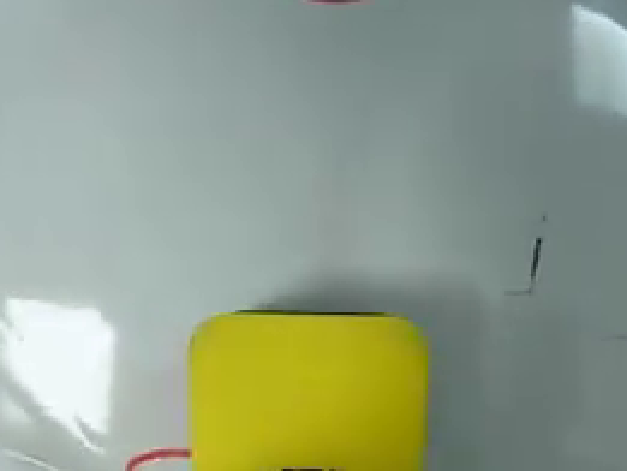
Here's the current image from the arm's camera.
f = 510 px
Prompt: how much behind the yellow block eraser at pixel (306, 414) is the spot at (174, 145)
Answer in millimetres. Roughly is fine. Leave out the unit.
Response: 50

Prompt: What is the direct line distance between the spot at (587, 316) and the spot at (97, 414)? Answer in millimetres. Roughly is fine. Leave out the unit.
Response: 149

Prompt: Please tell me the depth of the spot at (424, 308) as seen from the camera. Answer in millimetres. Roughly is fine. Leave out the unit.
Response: 135

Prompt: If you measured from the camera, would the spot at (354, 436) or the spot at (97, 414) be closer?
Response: spot at (354, 436)

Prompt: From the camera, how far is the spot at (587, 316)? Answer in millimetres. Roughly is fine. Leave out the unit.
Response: 136

